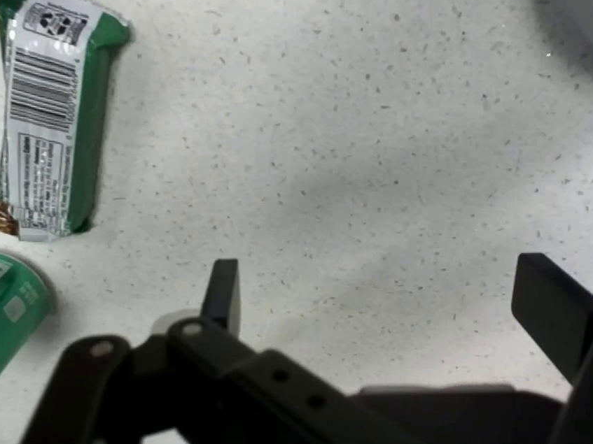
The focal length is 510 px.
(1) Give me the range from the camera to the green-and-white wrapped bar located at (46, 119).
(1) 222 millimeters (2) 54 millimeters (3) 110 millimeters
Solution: (1) 222 millimeters
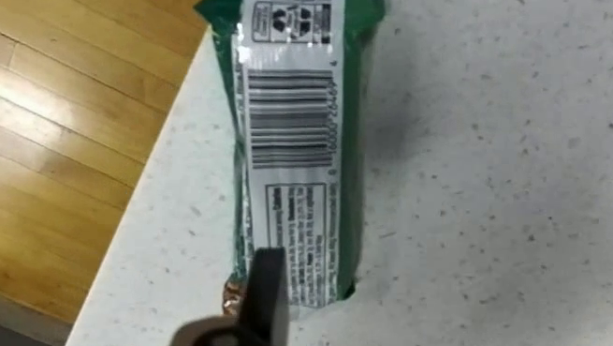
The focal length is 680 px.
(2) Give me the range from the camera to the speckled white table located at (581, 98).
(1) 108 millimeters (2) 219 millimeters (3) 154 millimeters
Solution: (2) 219 millimeters
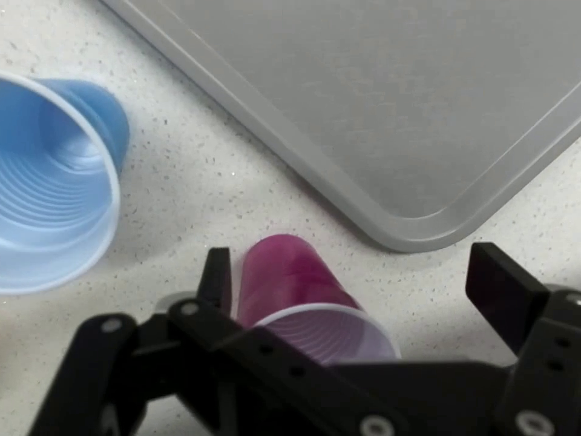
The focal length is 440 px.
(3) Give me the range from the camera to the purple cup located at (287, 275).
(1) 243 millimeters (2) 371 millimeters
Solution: (1) 243 millimeters
